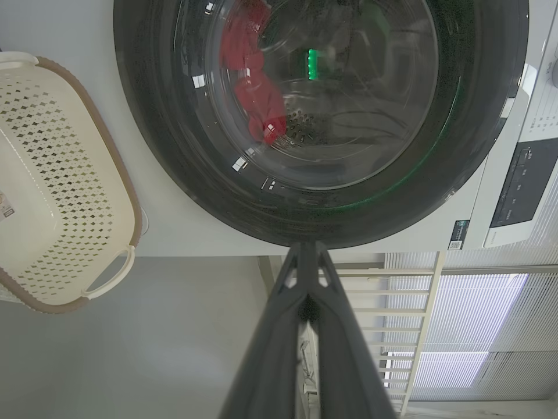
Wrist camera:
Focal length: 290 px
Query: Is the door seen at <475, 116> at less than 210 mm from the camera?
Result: No.
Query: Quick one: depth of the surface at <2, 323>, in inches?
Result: 17.3
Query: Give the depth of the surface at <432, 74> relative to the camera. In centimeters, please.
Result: 34.1
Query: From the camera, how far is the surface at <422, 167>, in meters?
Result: 0.376
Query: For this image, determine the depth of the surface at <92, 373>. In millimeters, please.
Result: 600
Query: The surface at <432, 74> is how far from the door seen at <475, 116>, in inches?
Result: 3.0
